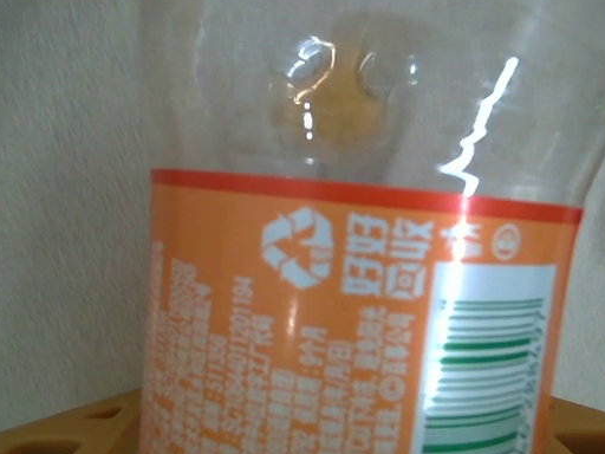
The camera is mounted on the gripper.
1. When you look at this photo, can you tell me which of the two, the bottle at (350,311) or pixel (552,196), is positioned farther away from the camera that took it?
Pixel (552,196).
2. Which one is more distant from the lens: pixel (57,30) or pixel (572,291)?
Pixel (572,291).
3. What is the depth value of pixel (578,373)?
About 4 inches.
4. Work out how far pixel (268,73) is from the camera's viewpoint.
About 3 inches.
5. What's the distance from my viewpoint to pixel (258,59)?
About 3 inches.
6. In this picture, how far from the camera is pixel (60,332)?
About 4 inches.
